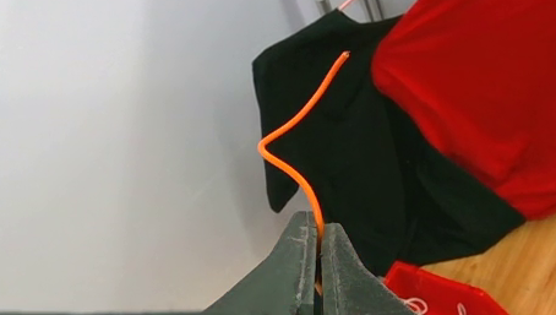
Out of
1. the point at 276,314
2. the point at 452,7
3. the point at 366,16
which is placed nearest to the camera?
the point at 276,314

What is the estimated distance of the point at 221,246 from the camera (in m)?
0.882

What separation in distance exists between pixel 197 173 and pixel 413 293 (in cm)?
37.4

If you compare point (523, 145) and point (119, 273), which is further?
point (523, 145)

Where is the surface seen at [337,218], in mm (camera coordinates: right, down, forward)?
(95, 96, 827)

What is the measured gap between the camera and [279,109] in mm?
717

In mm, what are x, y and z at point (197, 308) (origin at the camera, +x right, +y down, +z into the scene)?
(-128, 244, 868)

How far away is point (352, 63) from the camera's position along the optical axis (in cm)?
72.6

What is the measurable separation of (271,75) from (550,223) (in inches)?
19.71

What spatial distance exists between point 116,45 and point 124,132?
114 millimetres

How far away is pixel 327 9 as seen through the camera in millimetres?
852

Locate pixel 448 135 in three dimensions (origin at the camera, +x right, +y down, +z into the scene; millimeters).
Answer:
(261, -33, 786)

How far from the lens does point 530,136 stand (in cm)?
81.2

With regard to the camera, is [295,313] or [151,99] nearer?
[295,313]

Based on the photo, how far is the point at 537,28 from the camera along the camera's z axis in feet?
2.173

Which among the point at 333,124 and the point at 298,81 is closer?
the point at 298,81

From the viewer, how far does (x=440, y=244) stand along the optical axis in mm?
842

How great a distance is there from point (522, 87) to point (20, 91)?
657mm

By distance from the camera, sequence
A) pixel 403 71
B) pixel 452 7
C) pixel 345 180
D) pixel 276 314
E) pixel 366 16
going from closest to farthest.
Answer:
pixel 276 314, pixel 452 7, pixel 403 71, pixel 345 180, pixel 366 16

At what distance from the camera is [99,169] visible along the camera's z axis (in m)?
0.712

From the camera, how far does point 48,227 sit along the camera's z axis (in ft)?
2.219

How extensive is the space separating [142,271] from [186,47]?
0.329 m

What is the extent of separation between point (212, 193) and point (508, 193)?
0.466m
